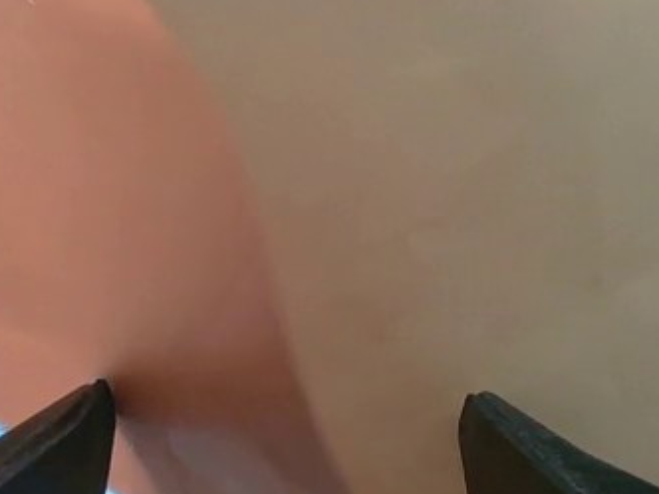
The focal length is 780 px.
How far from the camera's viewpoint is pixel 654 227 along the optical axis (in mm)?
144

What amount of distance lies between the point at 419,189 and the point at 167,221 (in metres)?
0.052

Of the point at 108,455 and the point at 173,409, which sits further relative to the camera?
the point at 173,409

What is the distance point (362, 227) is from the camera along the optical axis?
0.523ft

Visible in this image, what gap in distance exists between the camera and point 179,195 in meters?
0.163

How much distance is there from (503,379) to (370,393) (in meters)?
0.027

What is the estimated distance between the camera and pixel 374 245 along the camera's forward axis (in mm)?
159

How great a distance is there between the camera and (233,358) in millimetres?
161

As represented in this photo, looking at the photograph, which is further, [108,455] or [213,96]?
[213,96]

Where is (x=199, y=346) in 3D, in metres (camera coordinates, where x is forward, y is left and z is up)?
(0.161, 0.027, -0.021)

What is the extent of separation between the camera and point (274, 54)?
166 mm

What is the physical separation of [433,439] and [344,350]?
1.00 inches

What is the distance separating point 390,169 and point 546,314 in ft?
0.136

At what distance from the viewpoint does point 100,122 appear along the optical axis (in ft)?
0.541

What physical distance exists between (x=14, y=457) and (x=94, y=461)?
3.1 cm

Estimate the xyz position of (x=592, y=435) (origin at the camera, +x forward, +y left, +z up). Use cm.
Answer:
(14.6, -4.9, -3.5)

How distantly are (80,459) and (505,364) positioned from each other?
8.0cm

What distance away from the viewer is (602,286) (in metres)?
0.146

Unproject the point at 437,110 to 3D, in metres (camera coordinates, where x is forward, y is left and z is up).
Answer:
(0.156, -0.021, 0.026)

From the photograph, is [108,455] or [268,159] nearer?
[108,455]

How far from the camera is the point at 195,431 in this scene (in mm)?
162
